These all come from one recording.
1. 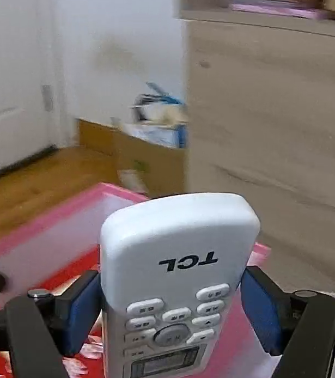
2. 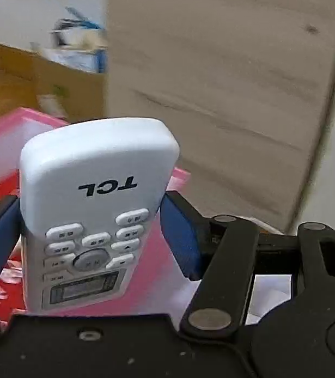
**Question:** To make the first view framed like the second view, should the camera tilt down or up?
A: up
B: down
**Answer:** B

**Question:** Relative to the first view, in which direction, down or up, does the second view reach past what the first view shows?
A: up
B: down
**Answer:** B

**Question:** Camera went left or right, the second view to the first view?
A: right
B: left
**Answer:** B

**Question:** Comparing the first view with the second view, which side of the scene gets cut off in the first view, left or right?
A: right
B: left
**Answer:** A

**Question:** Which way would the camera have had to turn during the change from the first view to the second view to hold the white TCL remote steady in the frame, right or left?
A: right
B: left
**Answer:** B

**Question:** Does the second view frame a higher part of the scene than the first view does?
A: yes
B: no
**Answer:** B

